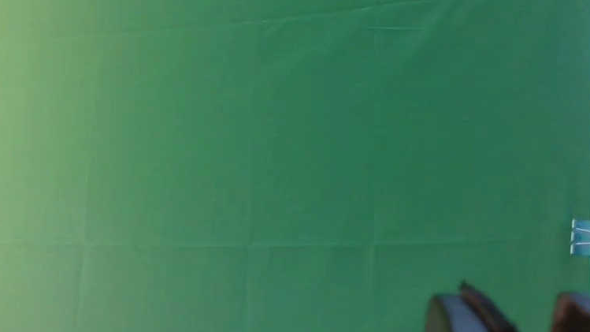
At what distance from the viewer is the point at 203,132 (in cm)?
74.8

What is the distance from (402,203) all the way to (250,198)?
152mm

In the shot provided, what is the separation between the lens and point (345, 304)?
689 millimetres

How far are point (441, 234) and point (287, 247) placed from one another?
0.484ft

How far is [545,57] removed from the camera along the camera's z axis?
0.671 meters

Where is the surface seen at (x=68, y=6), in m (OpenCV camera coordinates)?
(-0.263, -0.185, 0.814)

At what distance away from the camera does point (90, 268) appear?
0.757 m

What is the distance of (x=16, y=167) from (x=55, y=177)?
0.177ft

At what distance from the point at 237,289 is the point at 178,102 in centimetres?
20.8

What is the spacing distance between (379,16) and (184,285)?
335 mm

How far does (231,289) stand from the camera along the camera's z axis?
716 millimetres

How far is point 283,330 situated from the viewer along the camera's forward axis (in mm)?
699

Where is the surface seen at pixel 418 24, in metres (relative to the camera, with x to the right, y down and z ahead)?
(0.120, -0.139, 0.706)

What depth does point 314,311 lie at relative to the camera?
2.279 feet

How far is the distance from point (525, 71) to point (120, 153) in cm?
42.0

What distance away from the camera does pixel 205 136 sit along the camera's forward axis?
0.747 metres

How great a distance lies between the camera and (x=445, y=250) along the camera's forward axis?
673 mm

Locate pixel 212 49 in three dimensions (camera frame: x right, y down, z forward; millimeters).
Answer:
(-88, -125, 759)
